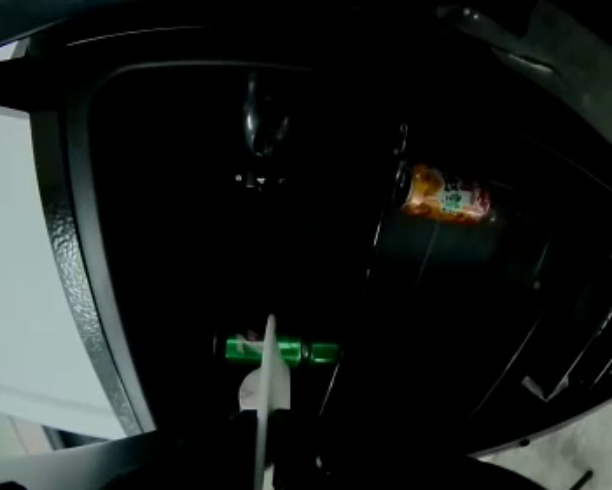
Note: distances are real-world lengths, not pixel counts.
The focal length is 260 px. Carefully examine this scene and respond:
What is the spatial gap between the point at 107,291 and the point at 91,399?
28.08 inches

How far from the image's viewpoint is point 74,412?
468mm

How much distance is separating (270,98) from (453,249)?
41.4 cm

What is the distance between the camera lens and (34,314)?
43.7cm

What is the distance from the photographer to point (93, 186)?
0.09 meters

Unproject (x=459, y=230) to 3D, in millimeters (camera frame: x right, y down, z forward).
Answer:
(253, -30, 420)

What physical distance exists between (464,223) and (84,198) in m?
0.36

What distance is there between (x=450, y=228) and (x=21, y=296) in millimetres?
948

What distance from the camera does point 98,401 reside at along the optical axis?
0.49 meters

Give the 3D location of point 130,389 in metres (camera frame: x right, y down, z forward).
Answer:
(-0.114, 0.093, 0.132)

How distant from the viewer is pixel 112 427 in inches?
19.31

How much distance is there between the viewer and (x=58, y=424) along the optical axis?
1.475 feet

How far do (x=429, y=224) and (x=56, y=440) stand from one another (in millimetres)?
1623

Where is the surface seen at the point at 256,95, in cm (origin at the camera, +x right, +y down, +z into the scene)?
(-2.2, -7.2, 11.9)

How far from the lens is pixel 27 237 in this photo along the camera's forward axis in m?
0.42

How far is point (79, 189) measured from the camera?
0.290 ft

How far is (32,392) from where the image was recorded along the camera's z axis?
17.35 inches
